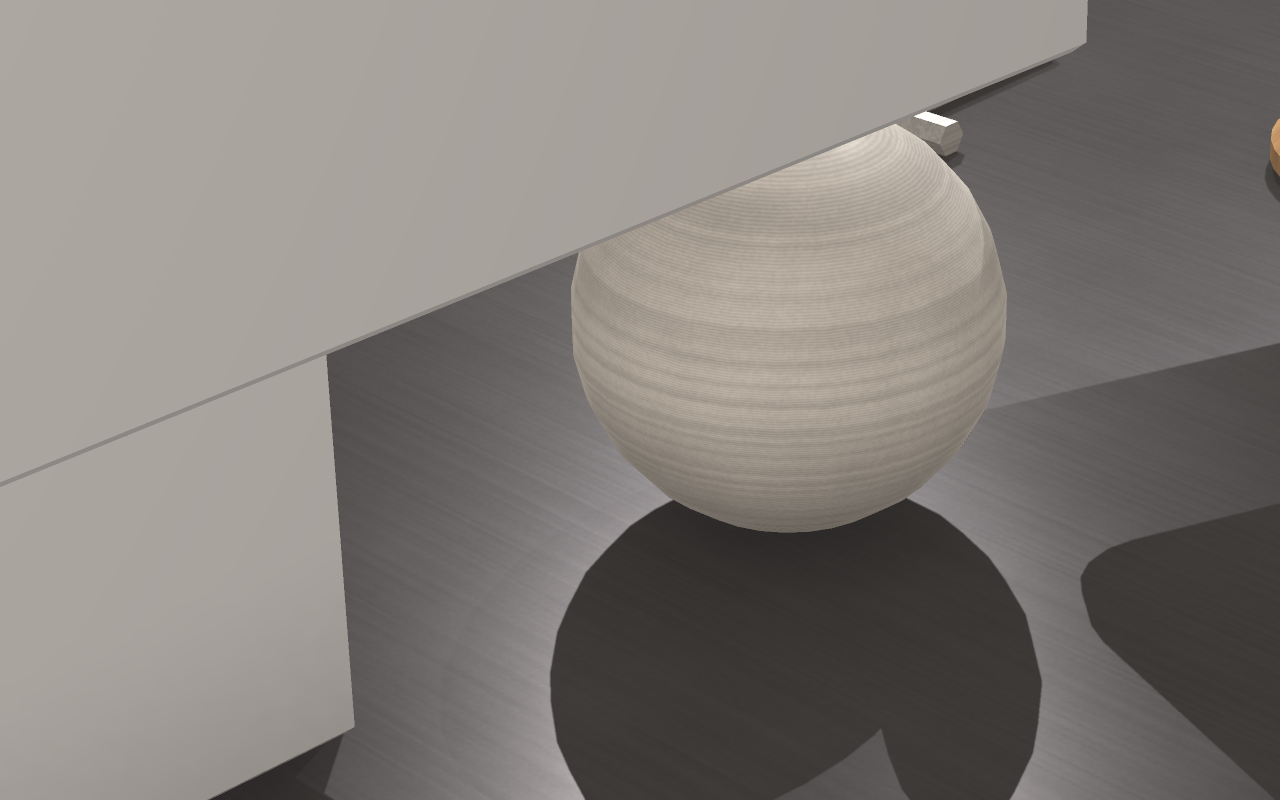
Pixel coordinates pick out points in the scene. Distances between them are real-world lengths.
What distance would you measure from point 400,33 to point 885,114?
0.205 ft

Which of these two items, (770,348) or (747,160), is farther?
(770,348)

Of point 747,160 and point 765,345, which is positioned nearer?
point 747,160

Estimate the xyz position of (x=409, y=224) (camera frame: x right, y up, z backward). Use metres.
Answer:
(-0.019, 0.015, -0.284)

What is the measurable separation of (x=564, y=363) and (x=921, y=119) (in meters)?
0.118

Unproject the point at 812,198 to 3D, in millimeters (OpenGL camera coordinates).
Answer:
(26, 30, -513)

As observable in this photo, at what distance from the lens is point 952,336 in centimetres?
51.8

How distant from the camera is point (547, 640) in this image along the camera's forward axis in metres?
0.523

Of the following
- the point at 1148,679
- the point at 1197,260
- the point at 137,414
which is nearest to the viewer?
the point at 137,414

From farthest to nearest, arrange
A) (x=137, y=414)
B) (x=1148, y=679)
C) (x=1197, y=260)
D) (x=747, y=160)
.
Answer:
(x=1197, y=260), (x=1148, y=679), (x=747, y=160), (x=137, y=414)

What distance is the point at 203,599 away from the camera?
0.461m

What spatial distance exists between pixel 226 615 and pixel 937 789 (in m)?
0.103

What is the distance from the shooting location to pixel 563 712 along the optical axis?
50.4 centimetres

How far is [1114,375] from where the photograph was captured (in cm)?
59.8

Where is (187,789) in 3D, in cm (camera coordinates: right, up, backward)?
(-6.2, -5.4, -47.0)

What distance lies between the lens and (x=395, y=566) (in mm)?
544

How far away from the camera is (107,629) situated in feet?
1.478

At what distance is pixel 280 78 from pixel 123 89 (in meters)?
0.015

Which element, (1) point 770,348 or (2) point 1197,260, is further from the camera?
(2) point 1197,260

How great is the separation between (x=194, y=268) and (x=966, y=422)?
0.903 feet

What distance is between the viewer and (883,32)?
1.045 ft

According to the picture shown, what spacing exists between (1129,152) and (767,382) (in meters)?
0.199

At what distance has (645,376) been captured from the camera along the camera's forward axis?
0.519 m
